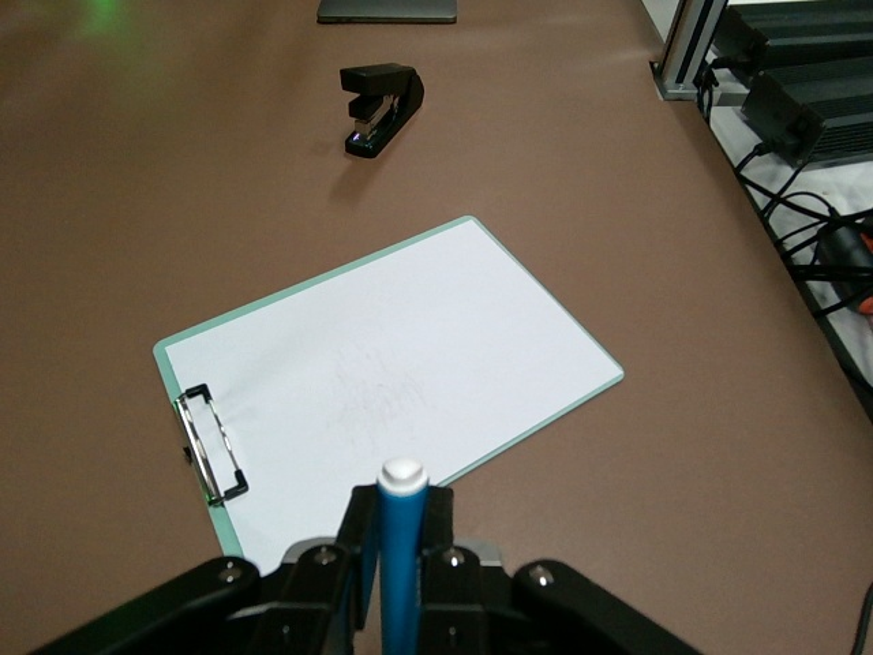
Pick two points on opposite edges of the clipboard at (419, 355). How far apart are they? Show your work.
Actual size: about 30.6 cm
Opposite edges: (195, 466), (548, 293)
Apparent size = sqrt((548 - 195)^2 + (466 - 293)^2) = 393 px
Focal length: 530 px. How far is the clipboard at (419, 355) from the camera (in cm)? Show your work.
Distance = focal length * actual size / apparent size = 530 * 30.6 / 393 = 41.3 cm
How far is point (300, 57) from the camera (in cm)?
72.3
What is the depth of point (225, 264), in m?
0.48
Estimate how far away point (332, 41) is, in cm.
75.6
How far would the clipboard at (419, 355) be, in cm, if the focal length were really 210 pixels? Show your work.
Distance = focal length * actual size / apparent size = 210 * 30.6 / 393 = 16.4 cm
